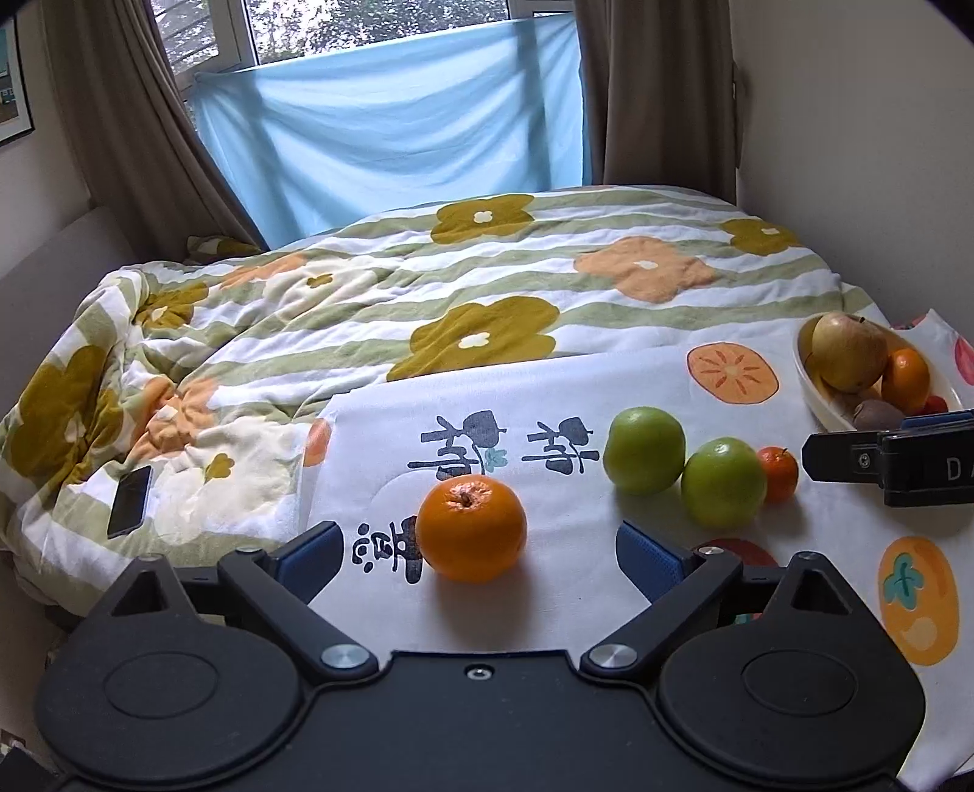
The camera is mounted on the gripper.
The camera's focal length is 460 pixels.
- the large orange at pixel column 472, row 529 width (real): 2.4 inches
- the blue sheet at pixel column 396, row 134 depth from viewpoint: 50.0 inches
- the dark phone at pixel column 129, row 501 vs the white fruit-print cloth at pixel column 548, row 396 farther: the dark phone
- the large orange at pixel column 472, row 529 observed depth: 8.9 inches
